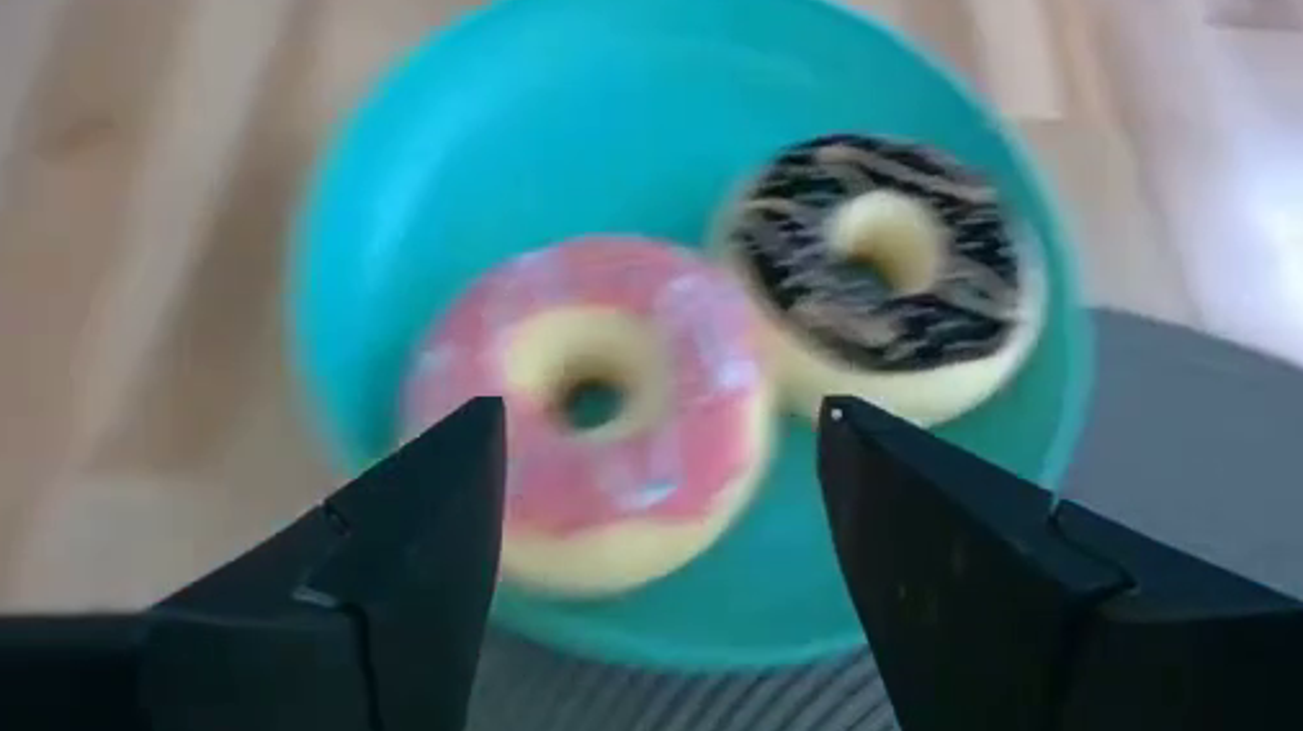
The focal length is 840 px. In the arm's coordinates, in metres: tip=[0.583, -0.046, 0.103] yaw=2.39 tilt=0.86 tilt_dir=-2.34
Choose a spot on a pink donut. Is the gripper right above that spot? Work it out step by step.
Pink donut: at (603, 433)
Going straight down, the gripper lands at: (645, 551)
Gap right in the image ≈ -0.009 m
Gap up in the image ≈ 0.023 m
Image right, in the arm's axes = (cos(yaw), sin(yaw)) = (cos(2.39), sin(2.39)) = (-0.731, 0.683)
Image up, in the arm's axes = (-sin(yaw), cos(yaw)) = (-0.683, -0.731)
Move = gap right * image right + gap up * image up = -0.009 * (-0.731, 0.683) + 0.023 * (-0.683, -0.731) = (-0.009, -0.023) m
Target = tip + move = (0.583, -0.046) + (-0.009, -0.023) = (0.574, -0.069) m
Distance to move = sqrt((-0.009)^2 + (-0.023)^2) = 0.025 m
Lined up (within 0.02 m)? 0.025 >= 0.02, so no
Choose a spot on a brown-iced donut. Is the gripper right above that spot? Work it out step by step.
Brown-iced donut: at (889, 281)
Going straight down, the gripper lands at: (645, 551)
Gap right in the image ≈ 0.062 m
Gap up in the image ≈ 0.067 m
Image right, in the arm's axes = (cos(yaw), sin(yaw)) = (cos(2.39), sin(2.39)) = (-0.731, 0.683)
Image up, in the arm's axes = (-sin(yaw), cos(yaw)) = (-0.683, -0.731)
Move = gap right * image right + gap up * image up = 0.062 * (-0.731, 0.683) + 0.067 * (-0.683, -0.731) = (-0.091, -0.007) m
Target = tip + move = (0.583, -0.046) + (-0.091, -0.007) = (0.492, -0.053) m
Distance to move = sqrt((-0.091)^2 + (-0.007)^2) = 0.091 m
Lined up (within 0.02 m)? 0.091 >= 0.02, so no
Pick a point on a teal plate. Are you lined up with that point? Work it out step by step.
Teal plate: at (400, 227)
Going straight down, the gripper lands at: (645, 551)
Gap right in the image ≈ -0.064 m
Gap up in the image ≈ 0.091 m
Image right, in the arm's axes = (cos(yaw), sin(yaw)) = (cos(2.39), sin(2.39)) = (-0.731, 0.683)
Image up, in the arm's axes = (-sin(yaw), cos(yaw)) = (-0.683, -0.731)
Move = gap right * image right + gap up * image up = -0.064 * (-0.731, 0.683) + 0.091 * (-0.683, -0.731) = (-0.015, -0.110) m
Target = tip + move = (0.583, -0.046) + (-0.015, -0.110) = (0.568, -0.156) m
Distance to move = sqrt((-0.015)^2 + (-0.110)^2) = 0.111 m
Lined up (within 0.02 m)? 0.111 >= 0.02, so no
